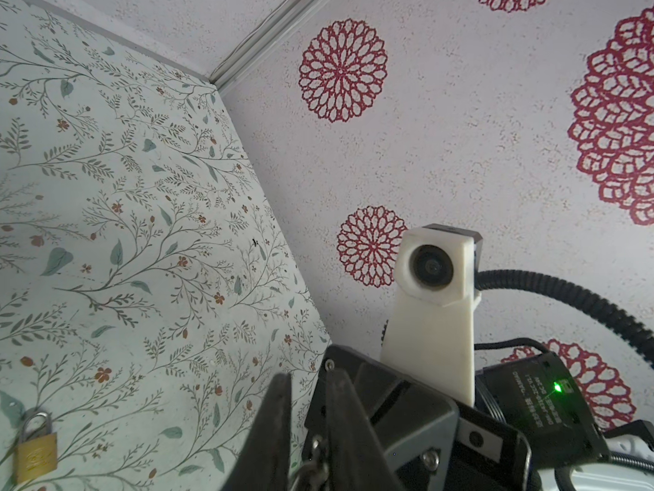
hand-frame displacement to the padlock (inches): left 8.1, down 6.6, forward 2.9
